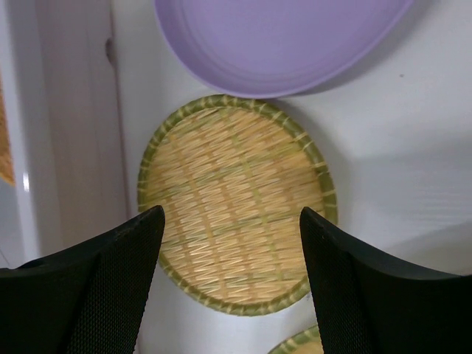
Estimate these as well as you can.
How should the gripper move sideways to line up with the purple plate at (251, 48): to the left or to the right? right
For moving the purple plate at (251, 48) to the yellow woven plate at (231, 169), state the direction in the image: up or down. down
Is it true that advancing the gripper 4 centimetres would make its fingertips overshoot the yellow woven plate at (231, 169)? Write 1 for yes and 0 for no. 0
